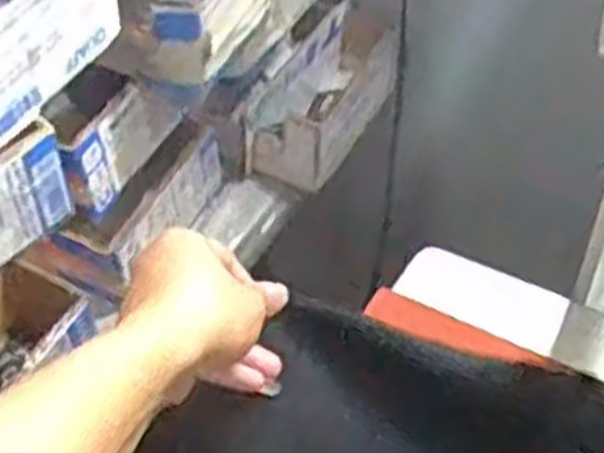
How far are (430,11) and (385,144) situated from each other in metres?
0.125

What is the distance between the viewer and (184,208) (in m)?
0.832

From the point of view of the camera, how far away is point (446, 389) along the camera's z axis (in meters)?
0.556

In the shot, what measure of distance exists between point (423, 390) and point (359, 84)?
0.380 meters

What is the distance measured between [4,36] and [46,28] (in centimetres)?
3.7

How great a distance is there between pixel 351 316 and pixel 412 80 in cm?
38.4

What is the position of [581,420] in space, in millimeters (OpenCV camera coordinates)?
(148, 104, 531)

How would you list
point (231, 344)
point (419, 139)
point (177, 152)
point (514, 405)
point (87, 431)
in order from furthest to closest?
point (419, 139)
point (177, 152)
point (514, 405)
point (231, 344)
point (87, 431)

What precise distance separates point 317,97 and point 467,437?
490 mm

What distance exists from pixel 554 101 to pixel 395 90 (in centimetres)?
14.0

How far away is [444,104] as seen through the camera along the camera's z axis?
0.900 meters

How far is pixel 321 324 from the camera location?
57.8cm

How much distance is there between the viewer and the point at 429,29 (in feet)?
2.905

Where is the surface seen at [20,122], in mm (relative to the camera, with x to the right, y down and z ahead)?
(-175, -65, 610)

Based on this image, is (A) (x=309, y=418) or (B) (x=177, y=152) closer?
(A) (x=309, y=418)

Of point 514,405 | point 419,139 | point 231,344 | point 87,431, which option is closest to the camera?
point 87,431

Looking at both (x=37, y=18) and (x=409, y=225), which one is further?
(x=409, y=225)

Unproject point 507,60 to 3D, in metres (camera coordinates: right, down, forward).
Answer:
(0.174, -0.140, 0.868)

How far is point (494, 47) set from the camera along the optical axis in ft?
2.847

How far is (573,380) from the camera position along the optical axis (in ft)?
1.774

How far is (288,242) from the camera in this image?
37.45 inches

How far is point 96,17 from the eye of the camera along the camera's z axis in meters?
0.637

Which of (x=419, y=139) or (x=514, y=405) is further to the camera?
(x=419, y=139)
